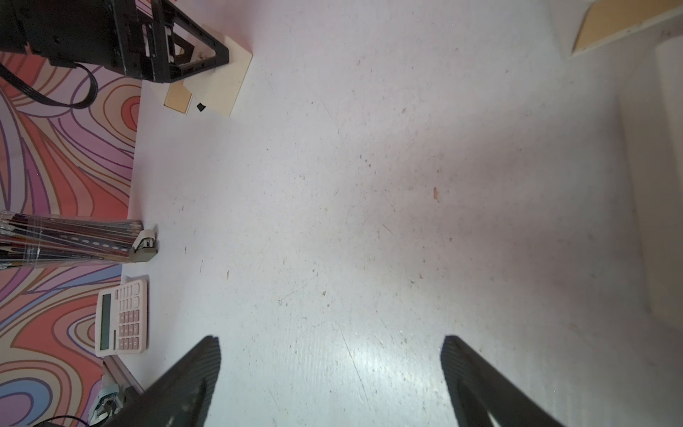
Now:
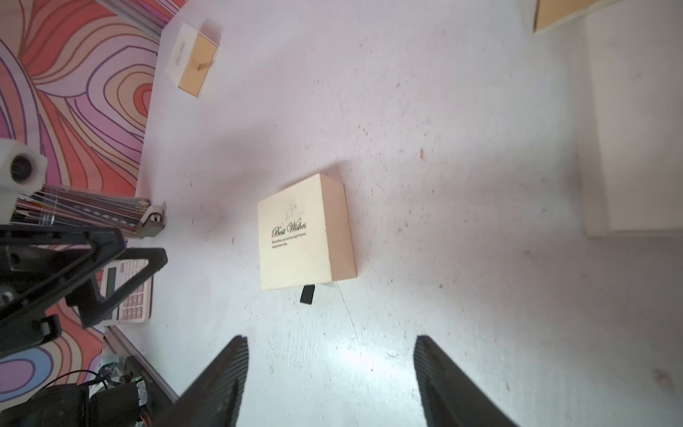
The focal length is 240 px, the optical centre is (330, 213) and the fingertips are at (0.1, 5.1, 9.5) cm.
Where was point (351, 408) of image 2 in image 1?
out of view
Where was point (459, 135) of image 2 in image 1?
[480, 174]
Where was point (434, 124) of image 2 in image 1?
[449, 160]
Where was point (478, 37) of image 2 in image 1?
[499, 55]
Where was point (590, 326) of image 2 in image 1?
out of view
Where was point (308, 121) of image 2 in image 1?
[304, 147]
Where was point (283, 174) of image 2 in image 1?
[278, 205]
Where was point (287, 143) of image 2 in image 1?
[281, 170]
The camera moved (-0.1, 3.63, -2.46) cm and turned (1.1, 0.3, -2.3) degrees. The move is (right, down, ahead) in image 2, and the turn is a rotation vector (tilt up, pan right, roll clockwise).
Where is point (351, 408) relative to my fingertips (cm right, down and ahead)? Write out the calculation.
Same point in image 1: out of view, so can't triangulate
Depth by eye ≈ 18.7 cm
Right of the camera ≈ 1.7 cm
Down from the camera ≈ 14.3 cm
Offset = (right, down, depth) - fingertips = (1.7, 14.3, 18.7) - (0.1, 5.1, 9.5) = (1.6, 9.2, 9.2) cm
Would closing now pinch that exact spot? no
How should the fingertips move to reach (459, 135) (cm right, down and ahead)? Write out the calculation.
Same point in image 1: (480, 174)
Lens distortion: small
Corrected for the turn = (480, 174) rotated by (-1.1, -0.3, 2.3) degrees = (479, 185)
Parallax in y = 185 - 135 = 50 px
Pixels from centre = 185 - 213 = -28 px
Depth = (focal length × move down - pixels from centre × move ahead) / parallax = (240 × 3.63 - (-28) × (-2.46)) / 50 = (871.2 - 68.88) / 50 = 802.32 / 50 = 16.0 cm
Right of the camera ≈ 8.6 cm
Down from the camera ≈ -4.9 cm
Offset = (right, down, depth) - fingertips = (8.6, -4.9, 16.0) - (0.1, 5.1, 9.5) = (8.5, -10.0, 6.5) cm
Would closing now pinch that exact spot? no
